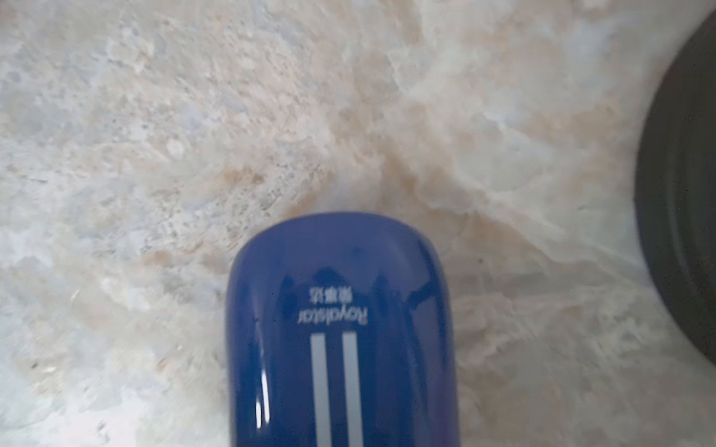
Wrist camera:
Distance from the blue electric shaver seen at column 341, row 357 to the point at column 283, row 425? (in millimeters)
19 millimeters

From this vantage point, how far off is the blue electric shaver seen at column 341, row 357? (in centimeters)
9.1 centimeters

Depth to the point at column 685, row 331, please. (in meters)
0.126 meters

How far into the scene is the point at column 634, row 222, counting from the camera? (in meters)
0.130 meters

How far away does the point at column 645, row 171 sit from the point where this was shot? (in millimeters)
126 millimeters

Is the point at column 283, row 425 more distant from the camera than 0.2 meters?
No

